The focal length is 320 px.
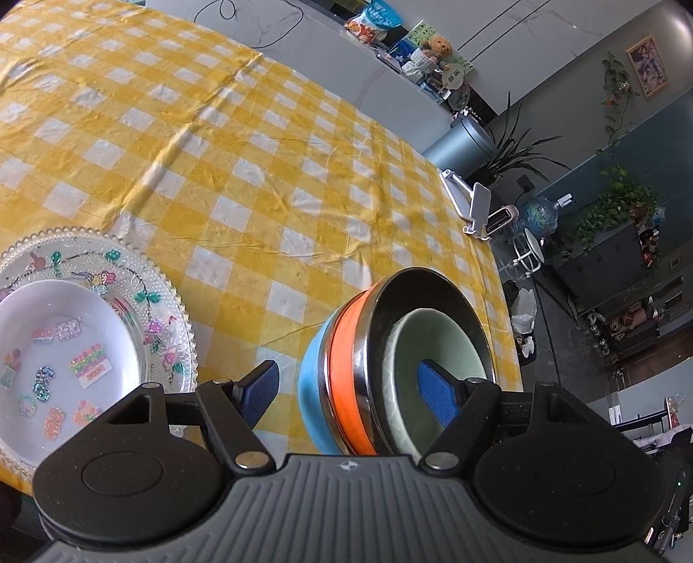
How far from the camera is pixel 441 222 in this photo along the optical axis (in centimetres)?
45.3

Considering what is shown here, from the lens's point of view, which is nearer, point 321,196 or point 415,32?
point 321,196

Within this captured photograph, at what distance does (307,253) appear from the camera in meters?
0.263

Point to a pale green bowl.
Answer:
(433, 346)

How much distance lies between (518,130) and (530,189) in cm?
53.7

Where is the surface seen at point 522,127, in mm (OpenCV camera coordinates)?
(1049, -967, 1546)

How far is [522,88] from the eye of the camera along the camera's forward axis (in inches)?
52.67

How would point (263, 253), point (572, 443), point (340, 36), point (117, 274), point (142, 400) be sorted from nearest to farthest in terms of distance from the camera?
point (572, 443) < point (142, 400) < point (117, 274) < point (263, 253) < point (340, 36)

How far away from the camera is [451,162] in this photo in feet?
4.423

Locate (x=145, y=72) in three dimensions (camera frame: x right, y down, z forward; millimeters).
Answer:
(-210, -225, 230)

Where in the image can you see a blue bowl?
(313,381)

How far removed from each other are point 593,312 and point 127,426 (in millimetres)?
3928

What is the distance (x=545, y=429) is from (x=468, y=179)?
1880mm

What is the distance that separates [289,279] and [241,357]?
0.073 m

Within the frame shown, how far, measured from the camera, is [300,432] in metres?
0.191

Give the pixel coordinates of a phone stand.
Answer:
(472, 203)

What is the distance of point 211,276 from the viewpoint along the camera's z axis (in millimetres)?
200

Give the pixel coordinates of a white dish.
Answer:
(64, 346)

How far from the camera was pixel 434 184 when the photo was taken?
50.6cm

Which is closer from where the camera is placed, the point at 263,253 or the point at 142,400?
the point at 142,400

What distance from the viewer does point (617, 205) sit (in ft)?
5.556

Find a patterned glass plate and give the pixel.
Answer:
[169, 304]

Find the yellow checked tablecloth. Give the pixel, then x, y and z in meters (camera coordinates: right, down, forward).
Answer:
(243, 143), at (-0.099, -0.138, 0.273)
